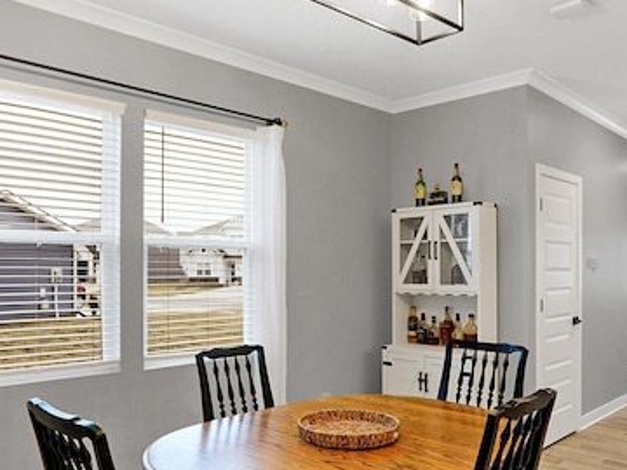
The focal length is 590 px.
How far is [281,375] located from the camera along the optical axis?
12.2ft

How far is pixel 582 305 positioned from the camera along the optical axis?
4909 millimetres

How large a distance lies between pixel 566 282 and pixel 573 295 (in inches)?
6.6

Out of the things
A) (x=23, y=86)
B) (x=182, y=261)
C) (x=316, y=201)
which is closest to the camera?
(x=23, y=86)

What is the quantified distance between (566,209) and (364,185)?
161cm

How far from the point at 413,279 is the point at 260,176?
148 centimetres

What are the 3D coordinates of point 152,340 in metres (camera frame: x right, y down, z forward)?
(-0.93, 0.61, 3.36)

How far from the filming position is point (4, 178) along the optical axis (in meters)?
2.85

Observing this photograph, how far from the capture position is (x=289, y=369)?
13.1 ft

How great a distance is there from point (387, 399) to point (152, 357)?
1413mm

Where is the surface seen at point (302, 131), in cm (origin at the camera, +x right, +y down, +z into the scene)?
(-8, -71, 422)

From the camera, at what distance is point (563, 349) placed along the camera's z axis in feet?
15.0

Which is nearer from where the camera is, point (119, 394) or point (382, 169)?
point (119, 394)

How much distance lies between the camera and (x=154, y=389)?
130 inches

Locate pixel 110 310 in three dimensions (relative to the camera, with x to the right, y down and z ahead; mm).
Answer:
(-1108, 417, 3185)

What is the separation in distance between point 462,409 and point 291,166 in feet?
7.19

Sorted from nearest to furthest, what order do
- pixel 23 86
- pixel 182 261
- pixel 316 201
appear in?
pixel 23 86 → pixel 182 261 → pixel 316 201

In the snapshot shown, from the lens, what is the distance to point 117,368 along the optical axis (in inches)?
125

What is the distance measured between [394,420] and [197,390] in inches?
66.6

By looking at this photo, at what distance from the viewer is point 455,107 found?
4.58m

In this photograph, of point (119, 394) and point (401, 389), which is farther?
point (401, 389)

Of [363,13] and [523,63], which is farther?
[523,63]

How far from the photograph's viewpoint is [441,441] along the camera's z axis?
202 centimetres
